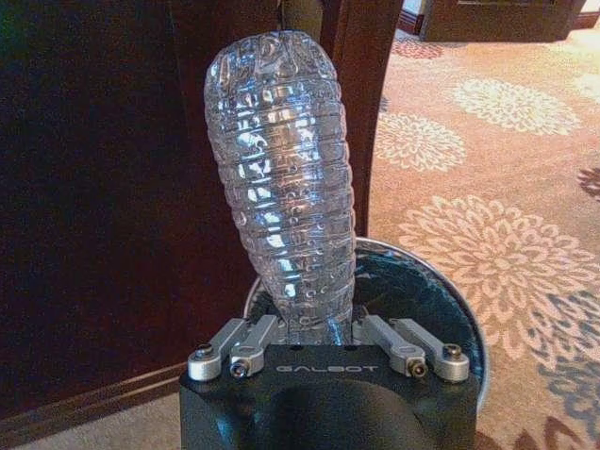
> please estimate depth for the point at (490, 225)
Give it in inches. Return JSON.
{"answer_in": 33.2}
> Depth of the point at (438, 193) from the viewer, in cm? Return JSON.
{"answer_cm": 91.1}
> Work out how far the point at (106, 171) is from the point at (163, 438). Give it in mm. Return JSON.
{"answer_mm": 475}
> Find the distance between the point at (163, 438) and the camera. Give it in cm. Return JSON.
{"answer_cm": 48.5}
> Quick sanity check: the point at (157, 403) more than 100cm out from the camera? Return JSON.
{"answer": false}
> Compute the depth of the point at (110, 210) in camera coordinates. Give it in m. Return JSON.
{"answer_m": 0.678}
